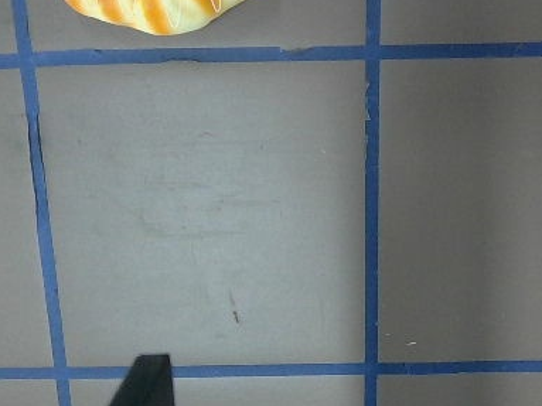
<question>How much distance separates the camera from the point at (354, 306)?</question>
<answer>~49.7 centimeters.</answer>
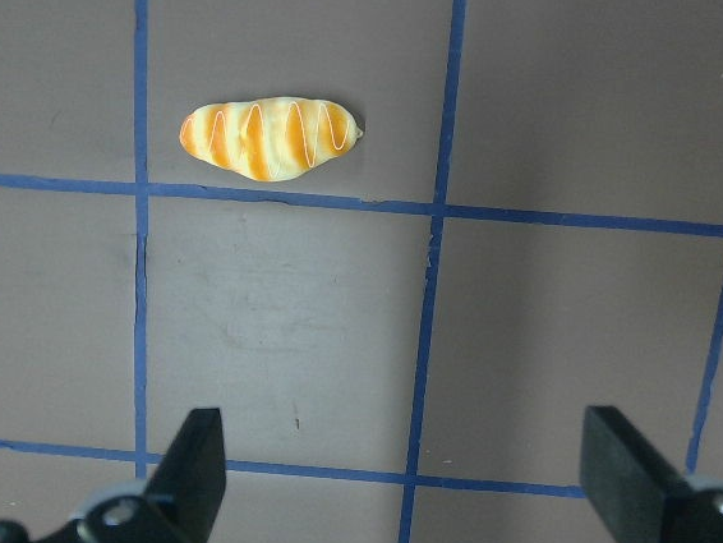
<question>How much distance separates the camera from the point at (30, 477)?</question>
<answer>~54.1 centimeters.</answer>
